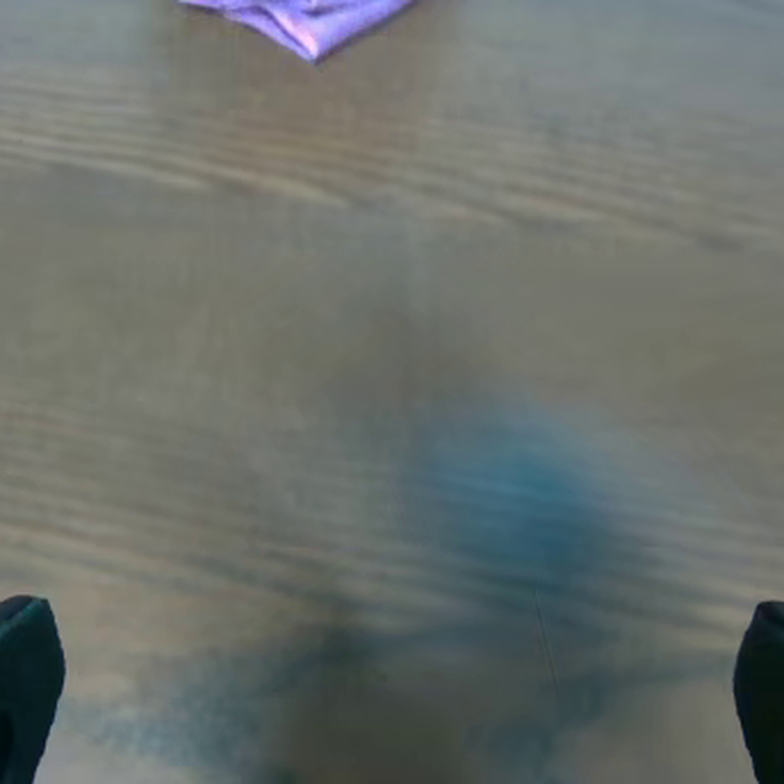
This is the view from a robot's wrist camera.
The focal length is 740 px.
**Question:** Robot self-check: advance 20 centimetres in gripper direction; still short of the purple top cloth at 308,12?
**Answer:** yes

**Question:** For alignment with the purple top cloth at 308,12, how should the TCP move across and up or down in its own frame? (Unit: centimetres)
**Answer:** 4.4 centimetres to the left and 7.3 centimetres up, then it's aligned.

